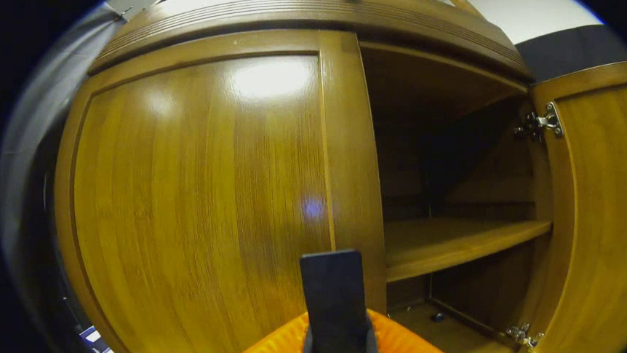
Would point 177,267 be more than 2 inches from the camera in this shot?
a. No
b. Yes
b.
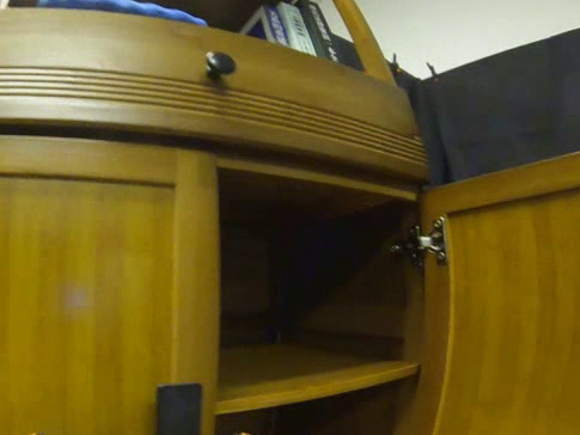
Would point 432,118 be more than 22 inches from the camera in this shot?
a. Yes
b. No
a.
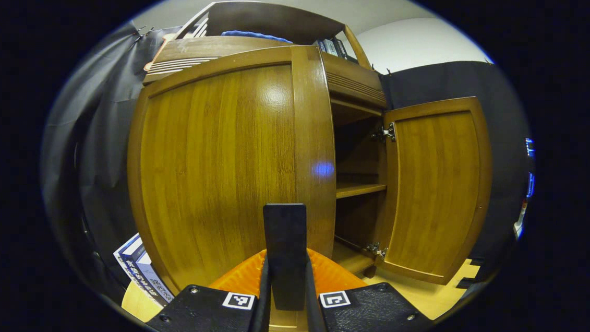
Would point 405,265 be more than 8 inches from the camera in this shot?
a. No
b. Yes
b.
